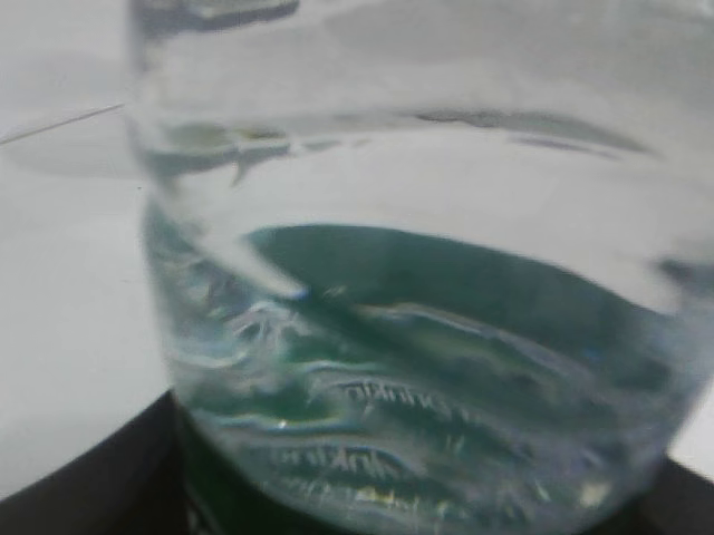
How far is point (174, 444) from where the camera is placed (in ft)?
0.279

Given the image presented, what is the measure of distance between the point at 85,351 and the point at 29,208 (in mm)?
85

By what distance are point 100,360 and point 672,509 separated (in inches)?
5.45

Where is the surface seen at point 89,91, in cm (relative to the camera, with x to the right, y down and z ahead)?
(-15.2, -8.9, 31.3)

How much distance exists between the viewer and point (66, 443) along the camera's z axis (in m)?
0.130

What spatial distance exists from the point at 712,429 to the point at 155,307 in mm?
168

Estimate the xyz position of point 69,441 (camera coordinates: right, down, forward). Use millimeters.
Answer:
(-68, 45, 130)

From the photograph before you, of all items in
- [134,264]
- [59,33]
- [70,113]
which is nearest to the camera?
[134,264]

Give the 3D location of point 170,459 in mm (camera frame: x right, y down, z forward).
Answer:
(-28, 32, 83)

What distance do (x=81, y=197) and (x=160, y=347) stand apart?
9.4 centimetres

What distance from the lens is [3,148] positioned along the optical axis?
246 millimetres

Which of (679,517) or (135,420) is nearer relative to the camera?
(679,517)

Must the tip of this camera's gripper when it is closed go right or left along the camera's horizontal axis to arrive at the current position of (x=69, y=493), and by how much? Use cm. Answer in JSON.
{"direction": "left", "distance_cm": 3.9}

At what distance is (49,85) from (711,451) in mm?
350

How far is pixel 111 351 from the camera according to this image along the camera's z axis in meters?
0.155

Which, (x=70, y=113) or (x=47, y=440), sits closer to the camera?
(x=47, y=440)

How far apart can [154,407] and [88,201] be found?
15.1cm

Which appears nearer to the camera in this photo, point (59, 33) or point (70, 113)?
point (70, 113)

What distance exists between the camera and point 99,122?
11.05 inches

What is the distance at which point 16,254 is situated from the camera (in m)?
0.186

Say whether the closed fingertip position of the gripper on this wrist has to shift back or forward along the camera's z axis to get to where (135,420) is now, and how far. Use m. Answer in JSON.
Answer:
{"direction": "back", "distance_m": 0.030}

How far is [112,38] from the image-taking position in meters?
0.403

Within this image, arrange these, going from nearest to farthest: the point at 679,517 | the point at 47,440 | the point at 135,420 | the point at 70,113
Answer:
the point at 679,517
the point at 135,420
the point at 47,440
the point at 70,113

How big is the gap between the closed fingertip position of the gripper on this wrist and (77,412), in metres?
0.074

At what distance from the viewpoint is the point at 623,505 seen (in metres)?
0.069

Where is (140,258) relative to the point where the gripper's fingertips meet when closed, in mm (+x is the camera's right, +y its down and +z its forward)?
(-79, -29, 73)

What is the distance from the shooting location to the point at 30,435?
0.131 metres
